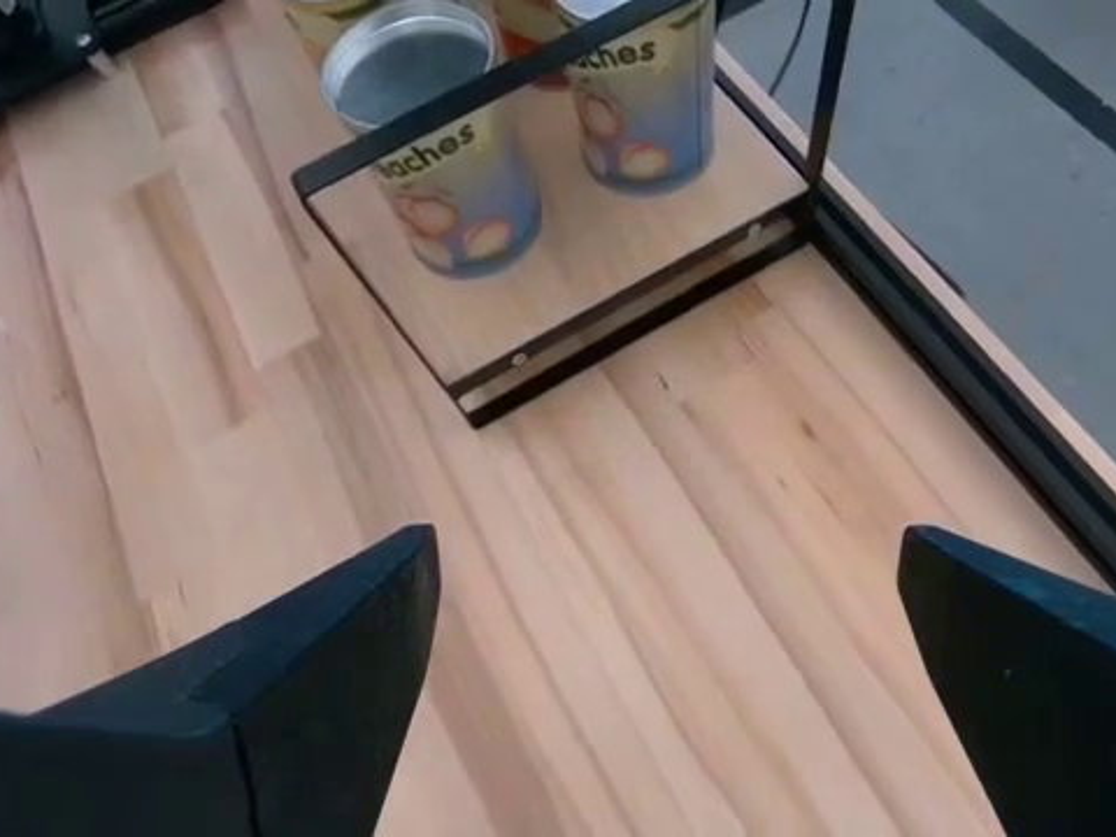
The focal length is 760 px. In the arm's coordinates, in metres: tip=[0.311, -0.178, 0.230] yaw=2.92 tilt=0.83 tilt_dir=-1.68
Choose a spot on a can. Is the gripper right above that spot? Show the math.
Can: at (645, 80)
Going straight down, the gripper lands at: (705, 718)
Gap right in the picture: about -0.009 m
Gap up in the picture: about 0.232 m
Picture right, in the arm's axes = (cos(yaw), sin(yaw)) = (cos(2.92), sin(2.92)) = (-0.976, 0.220)
Picture up, in the arm's axes = (-sin(yaw), cos(yaw)) = (-0.220, -0.976)
Move = gap right * picture right + gap up * picture up = -0.009 * (-0.976, 0.220) + 0.232 * (-0.220, -0.976) = (-0.042, -0.228) m
Goal = tip + move = (0.311, -0.178) + (-0.042, -0.228) = (0.269, -0.406) m
Distance to move = sqrt((-0.042)^2 + (-0.228)^2) = 0.232 m
Lined up (within 0.02 m)? 0.232 >= 0.02, so no
